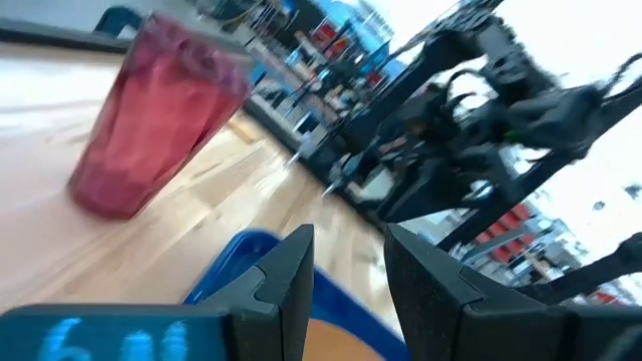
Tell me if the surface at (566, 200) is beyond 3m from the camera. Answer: Yes
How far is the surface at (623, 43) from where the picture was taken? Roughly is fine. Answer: 3.3m
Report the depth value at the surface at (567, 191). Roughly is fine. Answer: 4.5m
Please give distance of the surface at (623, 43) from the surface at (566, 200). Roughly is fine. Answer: 2.1m
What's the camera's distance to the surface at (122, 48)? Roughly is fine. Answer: 0.5m
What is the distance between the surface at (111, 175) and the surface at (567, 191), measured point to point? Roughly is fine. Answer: 5.6m
